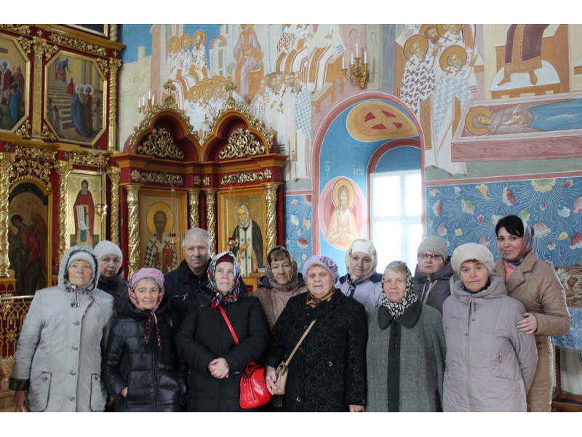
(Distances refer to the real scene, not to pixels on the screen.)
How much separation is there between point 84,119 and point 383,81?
5.21m

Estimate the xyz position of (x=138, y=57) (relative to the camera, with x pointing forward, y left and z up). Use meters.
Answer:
(10.59, 2.68, 2.82)

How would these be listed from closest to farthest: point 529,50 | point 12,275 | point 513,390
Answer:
1. point 513,390
2. point 529,50
3. point 12,275

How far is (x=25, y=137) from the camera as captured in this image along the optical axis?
9367 millimetres

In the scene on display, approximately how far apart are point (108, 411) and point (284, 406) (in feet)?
3.66

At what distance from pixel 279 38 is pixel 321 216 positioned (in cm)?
273

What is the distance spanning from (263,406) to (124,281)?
1.58 meters

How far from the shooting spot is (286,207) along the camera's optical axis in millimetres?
8852

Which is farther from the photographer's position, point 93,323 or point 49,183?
point 49,183

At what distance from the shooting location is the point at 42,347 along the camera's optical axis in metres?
3.68

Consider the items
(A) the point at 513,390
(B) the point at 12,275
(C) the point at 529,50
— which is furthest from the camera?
(B) the point at 12,275

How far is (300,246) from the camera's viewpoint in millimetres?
8719

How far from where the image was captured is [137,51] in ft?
34.9

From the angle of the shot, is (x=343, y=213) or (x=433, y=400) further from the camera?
(x=343, y=213)

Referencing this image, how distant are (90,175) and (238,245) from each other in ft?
9.15

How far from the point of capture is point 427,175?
295 inches

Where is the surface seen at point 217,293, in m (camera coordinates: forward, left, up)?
(3.72, 0.46, -0.47)

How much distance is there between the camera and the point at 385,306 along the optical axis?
3.58 m

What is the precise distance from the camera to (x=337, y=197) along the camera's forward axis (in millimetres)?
9039

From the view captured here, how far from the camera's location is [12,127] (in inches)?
365

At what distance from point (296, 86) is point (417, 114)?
6.40 feet

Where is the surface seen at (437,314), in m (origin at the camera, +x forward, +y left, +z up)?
(3.58, -0.87, -0.57)
